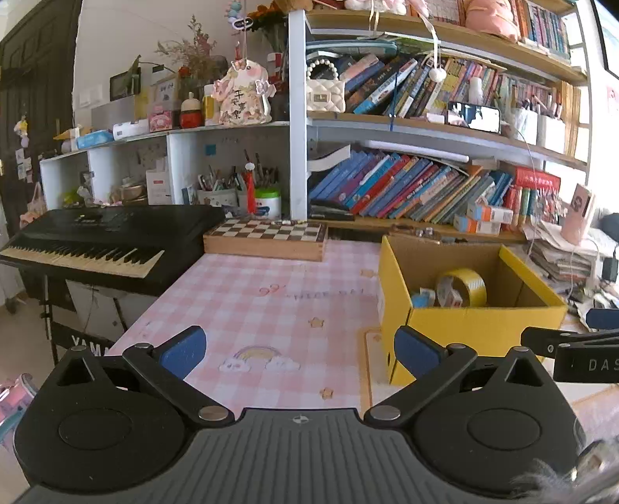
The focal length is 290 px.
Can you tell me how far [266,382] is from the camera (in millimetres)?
329

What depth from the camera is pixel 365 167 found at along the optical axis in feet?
2.58

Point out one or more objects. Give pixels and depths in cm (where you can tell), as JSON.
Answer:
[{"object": "pink checked tablecloth", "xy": [247, 299], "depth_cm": 50.1}, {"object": "chessboard", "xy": [266, 237], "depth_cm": 65.2}, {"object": "bookshelf", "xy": [407, 225]}]

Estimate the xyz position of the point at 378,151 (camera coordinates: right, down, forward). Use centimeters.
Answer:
(19.3, -27.8, 76.8)

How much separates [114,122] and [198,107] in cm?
53.7

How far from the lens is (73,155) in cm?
101.2

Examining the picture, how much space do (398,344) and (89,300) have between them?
1.44 m

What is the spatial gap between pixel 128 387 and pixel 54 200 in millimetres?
1473

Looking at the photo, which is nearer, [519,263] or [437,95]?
[519,263]

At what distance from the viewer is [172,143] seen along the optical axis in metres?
0.80

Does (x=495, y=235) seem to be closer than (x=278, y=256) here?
No

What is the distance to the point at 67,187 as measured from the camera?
3.401ft

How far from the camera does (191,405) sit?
5.9 centimetres

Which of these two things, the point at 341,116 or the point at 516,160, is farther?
the point at 516,160

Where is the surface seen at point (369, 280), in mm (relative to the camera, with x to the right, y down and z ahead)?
(119, 57, 576)

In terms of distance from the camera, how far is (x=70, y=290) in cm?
109.7

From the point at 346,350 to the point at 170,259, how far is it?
0.43 metres

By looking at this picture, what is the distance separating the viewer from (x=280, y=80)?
689 mm
